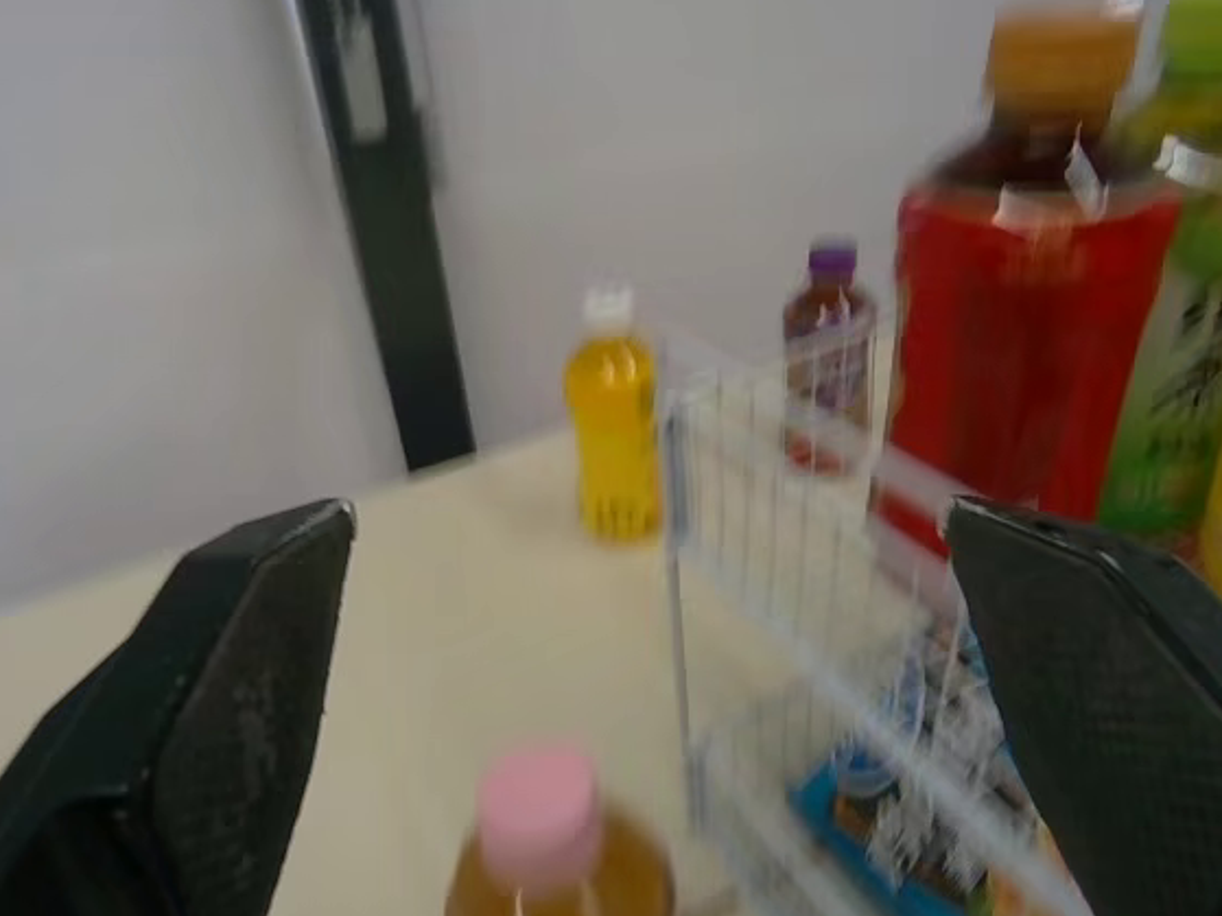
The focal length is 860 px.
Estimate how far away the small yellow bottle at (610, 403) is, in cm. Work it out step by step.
Actual span ≈ 16.1 cm
Opposite edges: (607, 289), (614, 543)
Span in the image = √((614 − 607)² + (543 − 289)²) = 254 px
Distance = focal length × actual span / span in the image = 860 × 16.1 / 254 = 54.5 cm
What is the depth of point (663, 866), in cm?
21.7
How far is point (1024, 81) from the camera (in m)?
0.19
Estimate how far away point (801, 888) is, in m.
0.32
